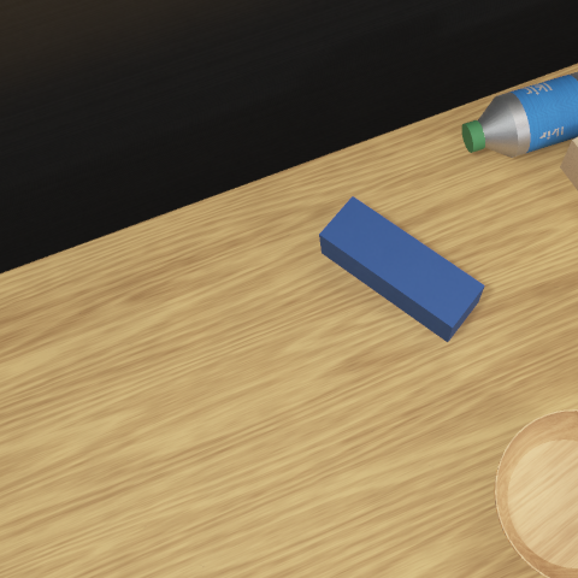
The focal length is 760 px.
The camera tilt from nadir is 23 degrees.
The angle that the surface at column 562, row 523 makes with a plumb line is 90 degrees.
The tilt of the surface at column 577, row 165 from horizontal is 90 degrees.
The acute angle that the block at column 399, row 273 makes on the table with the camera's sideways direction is 40 degrees.
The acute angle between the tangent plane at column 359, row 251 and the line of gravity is 90 degrees.
